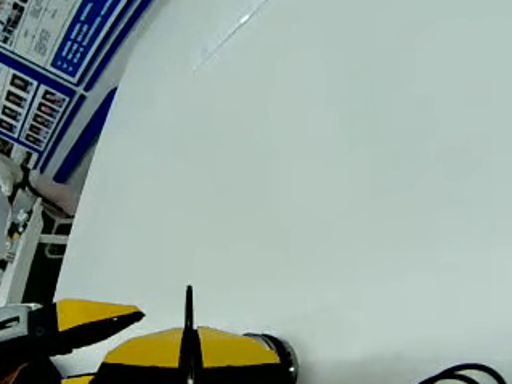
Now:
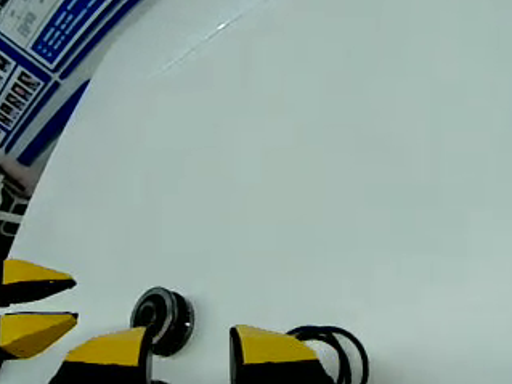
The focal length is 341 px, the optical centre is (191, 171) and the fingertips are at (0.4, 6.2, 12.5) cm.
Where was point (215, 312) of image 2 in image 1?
[313, 351]
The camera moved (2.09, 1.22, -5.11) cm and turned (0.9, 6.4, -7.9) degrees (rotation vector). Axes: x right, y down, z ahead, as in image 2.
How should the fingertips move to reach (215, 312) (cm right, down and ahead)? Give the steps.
In image 1: (313, 351)
Lens distortion: too large to triangulate
Estimated depth ≈ 18.7 cm
Right of the camera ≈ 1.4 cm
Down from the camera ≈ 8.3 cm
From the fingertips = (right, down, depth) − fingertips = (1.4, 8.3, 18.7) − (0.4, 6.2, 12.5) = (1.0, 2.1, 6.2) cm
Between the fingers? no
